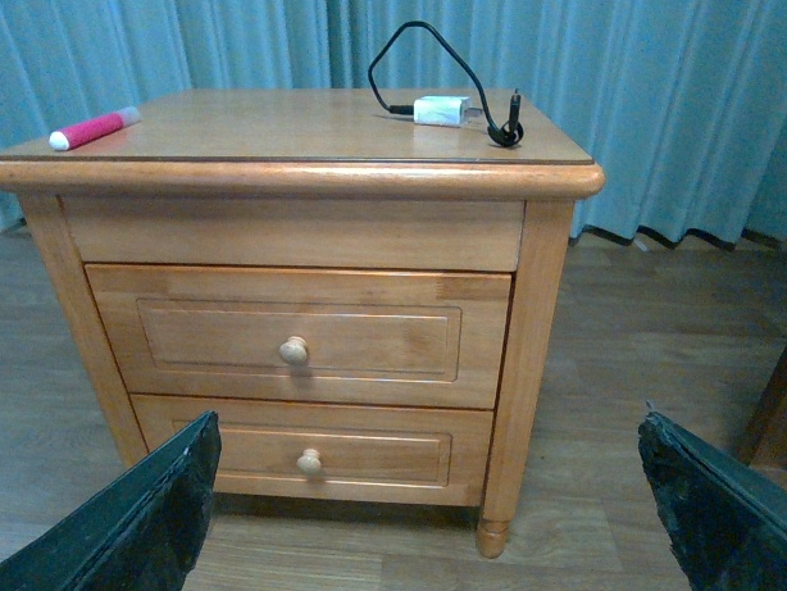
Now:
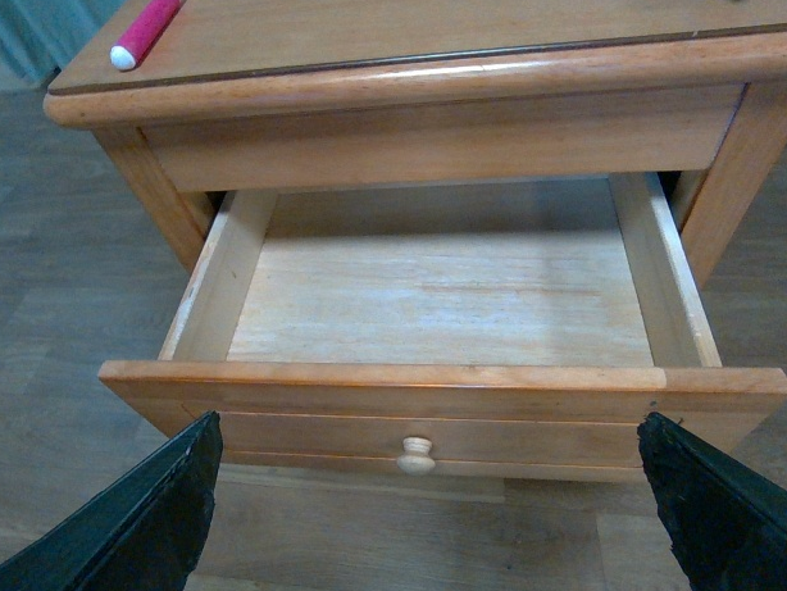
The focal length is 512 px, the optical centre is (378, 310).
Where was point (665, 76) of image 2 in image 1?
[462, 186]
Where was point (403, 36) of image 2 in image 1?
[280, 149]
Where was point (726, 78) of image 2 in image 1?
[505, 193]
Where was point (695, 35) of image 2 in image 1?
[478, 160]
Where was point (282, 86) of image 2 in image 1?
[179, 169]
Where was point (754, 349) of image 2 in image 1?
[627, 494]
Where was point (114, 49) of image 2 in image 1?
[54, 135]
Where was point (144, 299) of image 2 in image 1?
[37, 417]
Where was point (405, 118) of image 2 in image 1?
[276, 207]
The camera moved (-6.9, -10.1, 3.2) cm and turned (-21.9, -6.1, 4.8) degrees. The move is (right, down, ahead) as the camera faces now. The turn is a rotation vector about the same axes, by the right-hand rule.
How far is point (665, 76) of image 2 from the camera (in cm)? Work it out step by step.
In image 1: (462, 186)
Lens distortion: small
With the camera's turn undone = (462, 186) rotated by (21.9, 6.1, -4.8) degrees = (520, -74)
Disparity in y = -74 - 76 = -150 px
Pixels from centre = -74 - 310 = -384 px
Depth = (focal length · move down - pixels from centre · move ahead) / disparity = (512 · (-10.1) - (-384) · 3.2) / (-150) = (-5171.2 - (-1228.8)) / (-150) = -3942.4 / (-150) = 26.3 cm
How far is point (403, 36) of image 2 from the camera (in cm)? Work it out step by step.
In image 1: (280, 149)
Lens distortion: small
With the camera's turn undone = (280, 149) rotated by (21.9, 6.1, -4.8) degrees = (295, -94)
Disparity in y = -94 - 36 = -130 px
Pixels from centre = -94 - 310 = -404 px
Depth = (focal length · move down - pixels from centre · move ahead) / disparity = (512 · (-10.1) - (-404) · 3.2) / (-130) = (-5171.2 - (-1292.8)) / (-130) = -3878.4 / (-130) = 29.8 cm
